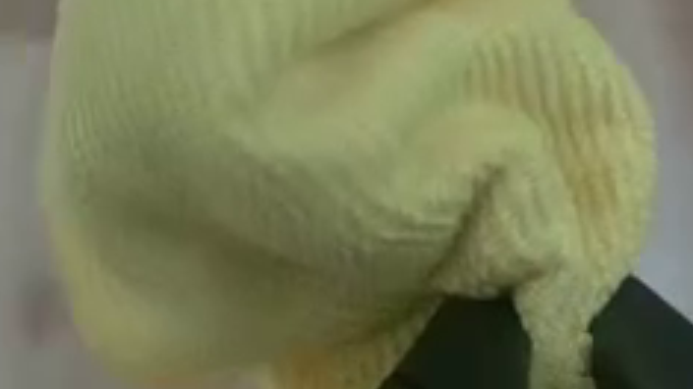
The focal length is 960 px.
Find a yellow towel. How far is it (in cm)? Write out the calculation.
Position in the image: (352, 122)
Edges: (52, 80), (646, 126)
Size in the image = sqrt((646 - 52)^2 + (126 - 80)^2) = 596 px
Real size ≈ 6.4 cm
Depth = focal length * real size / size in the image = 960 * 6.4 / 596 = 10.3 cm
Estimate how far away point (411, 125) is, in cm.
9.6
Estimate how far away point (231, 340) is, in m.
0.112
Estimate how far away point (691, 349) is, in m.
0.080
